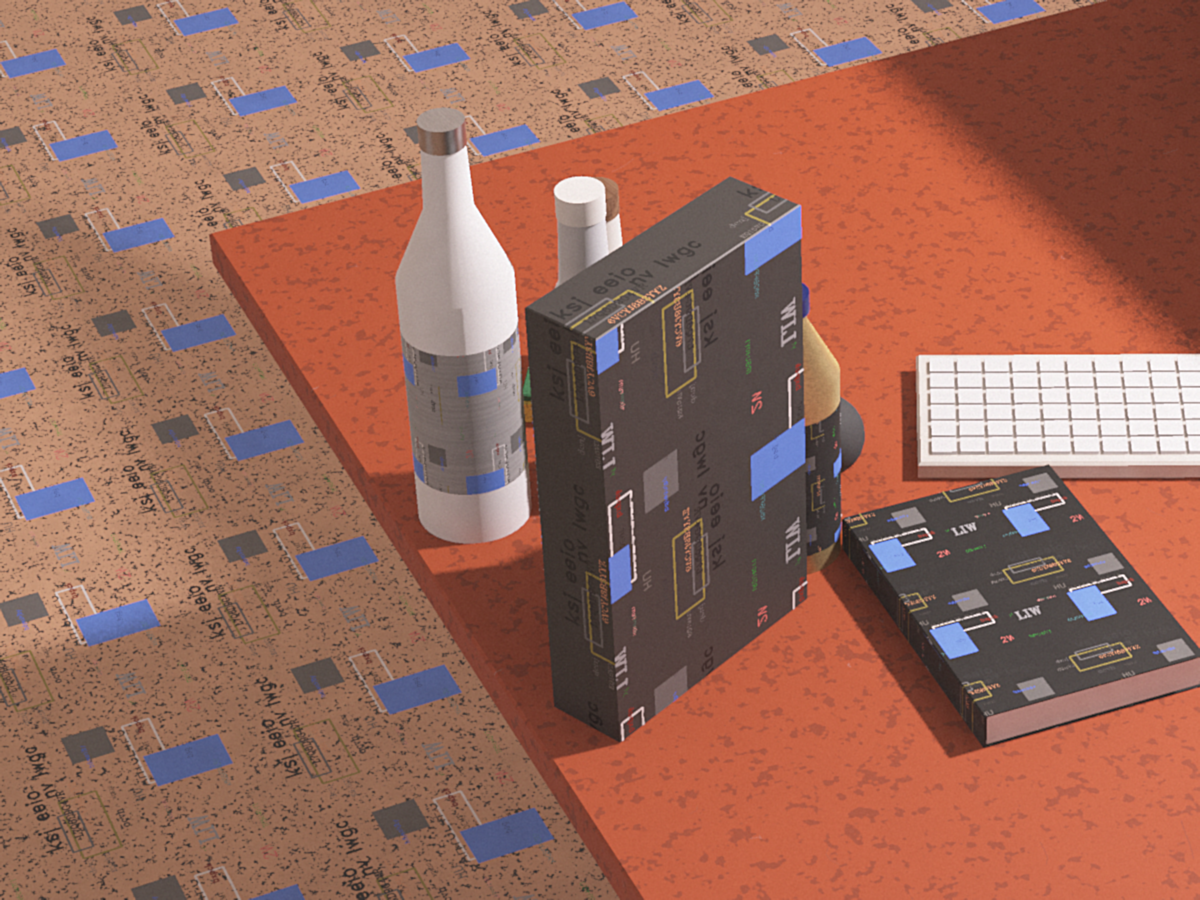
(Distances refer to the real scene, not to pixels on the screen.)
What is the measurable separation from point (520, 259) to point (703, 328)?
0.568m

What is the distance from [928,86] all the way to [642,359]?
836 millimetres

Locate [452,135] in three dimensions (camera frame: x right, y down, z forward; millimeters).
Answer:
(-91, -194, 2086)

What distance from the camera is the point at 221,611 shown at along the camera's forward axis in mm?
3377

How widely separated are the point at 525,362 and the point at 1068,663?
51.8 cm

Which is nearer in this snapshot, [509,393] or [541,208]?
[509,393]

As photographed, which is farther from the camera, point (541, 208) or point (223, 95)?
point (223, 95)

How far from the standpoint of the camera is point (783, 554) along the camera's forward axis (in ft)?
6.989

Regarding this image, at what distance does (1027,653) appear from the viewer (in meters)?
2.079

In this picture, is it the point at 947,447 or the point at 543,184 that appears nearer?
the point at 947,447

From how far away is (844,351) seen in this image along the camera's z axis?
2.401 m

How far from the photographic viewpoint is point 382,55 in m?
4.289

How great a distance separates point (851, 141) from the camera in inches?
103.78

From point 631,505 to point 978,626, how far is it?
0.854ft

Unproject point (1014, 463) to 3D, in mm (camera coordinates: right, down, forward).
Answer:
(277, 9, 2260)

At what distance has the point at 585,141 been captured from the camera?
2656 millimetres

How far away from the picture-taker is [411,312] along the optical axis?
2.146 meters
